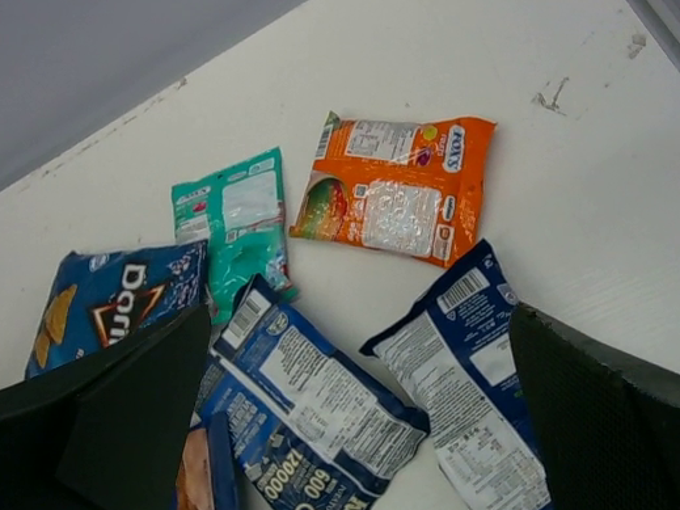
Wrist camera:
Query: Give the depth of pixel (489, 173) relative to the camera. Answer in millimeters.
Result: 435
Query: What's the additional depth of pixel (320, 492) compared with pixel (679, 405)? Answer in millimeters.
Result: 338
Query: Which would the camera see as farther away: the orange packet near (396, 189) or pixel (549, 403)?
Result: orange packet near (396, 189)
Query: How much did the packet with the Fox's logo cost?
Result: Can't tell from the photo.
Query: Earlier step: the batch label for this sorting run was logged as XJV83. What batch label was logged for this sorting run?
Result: XJV83
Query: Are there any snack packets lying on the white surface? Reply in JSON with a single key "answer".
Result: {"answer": "yes"}
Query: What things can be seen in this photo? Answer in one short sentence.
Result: Several blue packets, an orange packet and a green packet lie on a white surface, with dark gripper fingers at the edges.
